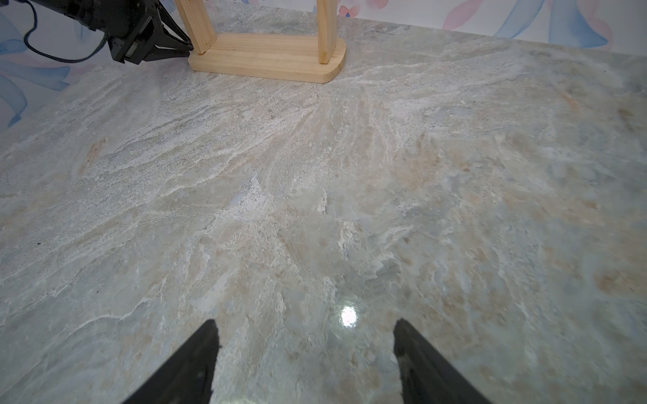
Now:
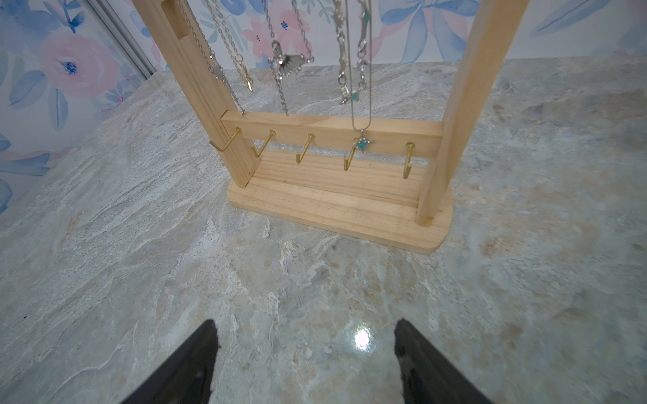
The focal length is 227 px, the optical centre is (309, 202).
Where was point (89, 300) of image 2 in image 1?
[111, 240]
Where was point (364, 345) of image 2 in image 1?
hidden
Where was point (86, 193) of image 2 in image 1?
[111, 119]
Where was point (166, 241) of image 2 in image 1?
[202, 192]
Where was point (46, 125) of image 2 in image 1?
[69, 33]
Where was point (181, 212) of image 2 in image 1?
[220, 163]
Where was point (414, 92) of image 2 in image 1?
[512, 75]
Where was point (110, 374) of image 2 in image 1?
[133, 328]
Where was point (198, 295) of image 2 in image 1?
[239, 262]
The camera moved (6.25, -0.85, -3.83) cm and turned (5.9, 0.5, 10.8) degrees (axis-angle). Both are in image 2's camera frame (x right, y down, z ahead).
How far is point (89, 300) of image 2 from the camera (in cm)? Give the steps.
Same point in image 1: (111, 240)
Lens distortion: small
Without the rotation = (111, 240) rotated by (-5.9, -0.5, -10.8) degrees = (114, 303)
Parallax in x = 114 - 89 = 25 px
Pixels from centre = 114 - 309 = -195 px
Depth = (focal length * move right - pixels from centre * move ahead) / parallax = (227 * 6.25 - (-195) * (-3.83)) / 25 = (1418.75 - 746.85) / 25 = 671.9 / 25 = 26.9 cm
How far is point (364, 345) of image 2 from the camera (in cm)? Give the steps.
Same point in image 1: hidden, so can't triangulate
Estimated depth ≈ 18.2 cm
